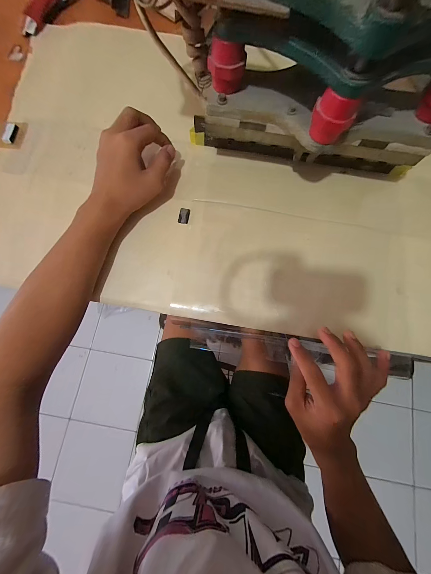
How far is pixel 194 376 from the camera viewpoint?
1.714 ft

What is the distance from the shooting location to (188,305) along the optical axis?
0.284 metres

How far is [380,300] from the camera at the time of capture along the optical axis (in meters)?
0.286

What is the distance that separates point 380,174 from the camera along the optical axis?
1.105 ft

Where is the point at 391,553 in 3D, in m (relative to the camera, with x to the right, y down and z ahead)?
(0.218, 0.330, 0.276)

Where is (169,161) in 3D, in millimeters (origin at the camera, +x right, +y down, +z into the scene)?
(-60, -166, 294)

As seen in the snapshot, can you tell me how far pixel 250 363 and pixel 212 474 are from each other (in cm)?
22.5

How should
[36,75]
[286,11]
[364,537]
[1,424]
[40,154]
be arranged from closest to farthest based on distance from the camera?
1. [286,11]
2. [1,424]
3. [364,537]
4. [40,154]
5. [36,75]

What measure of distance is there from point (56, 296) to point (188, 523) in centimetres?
26.7

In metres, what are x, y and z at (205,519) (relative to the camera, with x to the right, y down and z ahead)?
(-0.010, 0.229, 0.219)

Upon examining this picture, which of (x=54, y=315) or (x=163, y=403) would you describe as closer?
(x=54, y=315)

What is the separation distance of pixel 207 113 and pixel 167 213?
12.5cm

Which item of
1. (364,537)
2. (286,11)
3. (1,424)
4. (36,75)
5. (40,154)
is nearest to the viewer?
(286,11)

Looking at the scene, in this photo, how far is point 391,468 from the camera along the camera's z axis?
1.220 feet

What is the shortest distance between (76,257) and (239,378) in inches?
16.83

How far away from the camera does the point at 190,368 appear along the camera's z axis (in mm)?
525

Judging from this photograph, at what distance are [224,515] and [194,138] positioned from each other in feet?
1.629

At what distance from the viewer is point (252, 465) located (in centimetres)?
39.4

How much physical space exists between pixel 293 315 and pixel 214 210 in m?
0.180

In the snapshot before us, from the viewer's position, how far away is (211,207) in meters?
0.319

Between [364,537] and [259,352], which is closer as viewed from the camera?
[364,537]

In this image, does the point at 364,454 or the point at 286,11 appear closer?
the point at 286,11

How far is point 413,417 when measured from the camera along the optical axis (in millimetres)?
357
